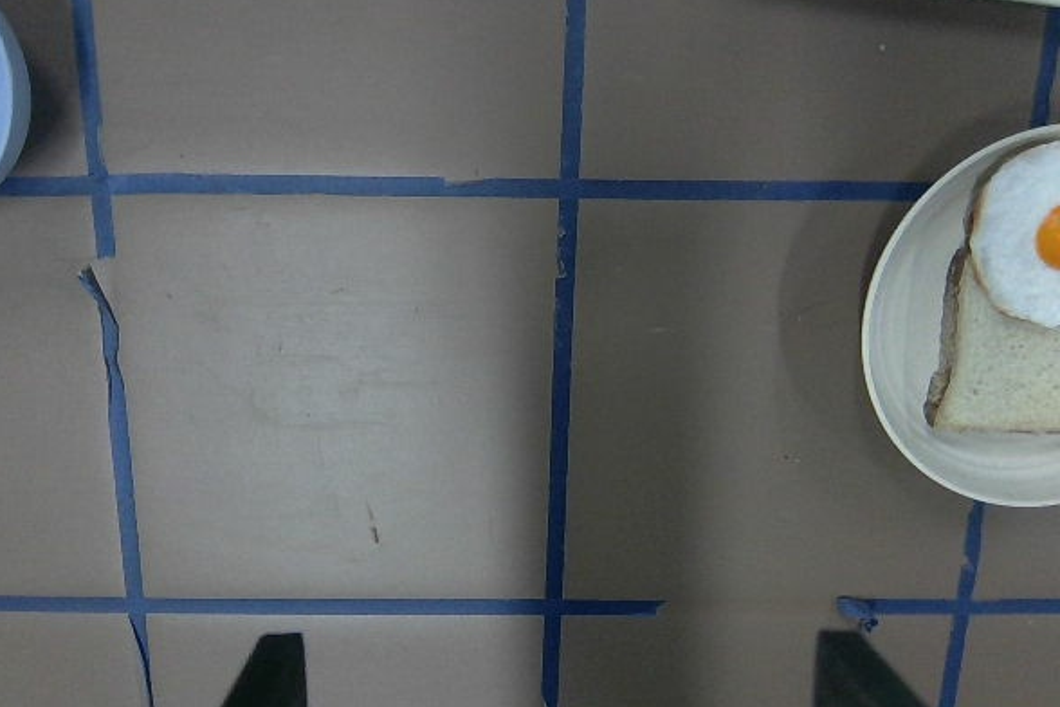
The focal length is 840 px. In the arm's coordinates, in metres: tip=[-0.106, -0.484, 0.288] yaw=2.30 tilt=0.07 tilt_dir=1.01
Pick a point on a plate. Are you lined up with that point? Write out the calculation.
Plate: pixel (997, 468)
Going straight down, the gripper lands at: (503, 360)
Offset right in the image ≈ 0.269 m
Offset up in the image ≈ -0.065 m
Image right, in the arm's axes = (cos(yaw), sin(yaw)) = (cos(2.30), sin(2.30)) = (-0.666, 0.746)
Image up, in the arm's axes = (-sin(yaw), cos(yaw)) = (-0.746, -0.666)
Move = offset right × image right + offset up × image up = 0.269 × (-0.666, 0.746) + (-0.065) × (-0.746, -0.666) = (-0.131, 0.244) m
Target = tip + move = (-0.106, -0.484) + (-0.131, 0.244) = (-0.237, -0.240) m
Length of the move = √((-0.131)² + 0.244²) = 0.277 m
Lined up (within 0.02 m)? 0.277 ≥ 0.02, so no
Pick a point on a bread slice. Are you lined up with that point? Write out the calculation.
Bread slice: pixel (997, 377)
Going straight down, the gripper lands at: (503, 360)
Offset right in the image ≈ 0.258 m
Offset up in the image ≈ -0.012 m
Image right, in the arm's axes = (cos(yaw), sin(yaw)) = (cos(2.30), sin(2.30)) = (-0.666, 0.746)
Image up, in the arm's axes = (-sin(yaw), cos(yaw)) = (-0.746, -0.666)
Move = offset right × image right + offset up × image up = 0.258 × (-0.666, 0.746) + (-0.012) × (-0.746, -0.666) = (-0.163, 0.200) m
Target = tip + move = (-0.106, -0.484) + (-0.163, 0.200) = (-0.269, -0.284) m
Length of the move = √((-0.163)² + 0.200²) = 0.258 m
Lined up (within 0.02 m)? 0.258 ≥ 0.02, so no
